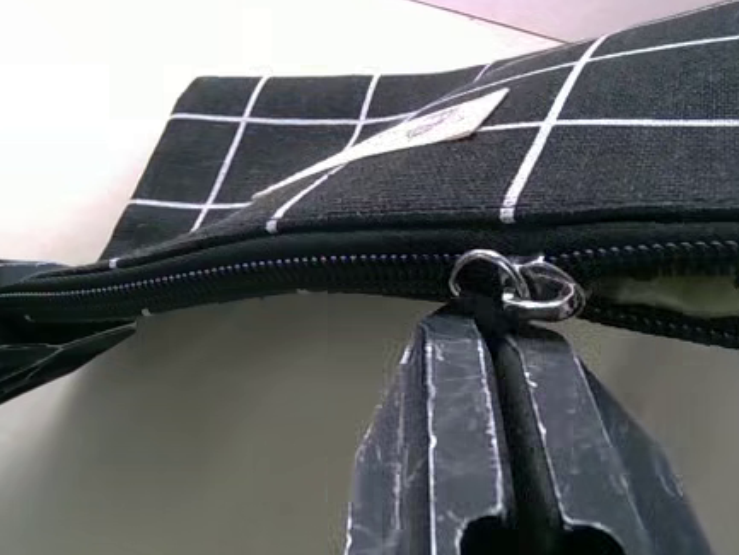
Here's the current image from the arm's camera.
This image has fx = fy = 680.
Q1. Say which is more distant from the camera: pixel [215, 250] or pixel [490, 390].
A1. pixel [215, 250]

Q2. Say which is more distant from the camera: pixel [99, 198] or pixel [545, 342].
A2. pixel [99, 198]

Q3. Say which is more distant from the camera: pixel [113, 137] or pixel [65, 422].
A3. pixel [113, 137]

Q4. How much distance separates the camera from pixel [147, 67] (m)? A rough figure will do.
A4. 0.26 m

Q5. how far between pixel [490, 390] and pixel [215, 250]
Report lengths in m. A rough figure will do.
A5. 0.06 m

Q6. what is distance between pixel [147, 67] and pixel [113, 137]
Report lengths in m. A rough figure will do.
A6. 0.03 m

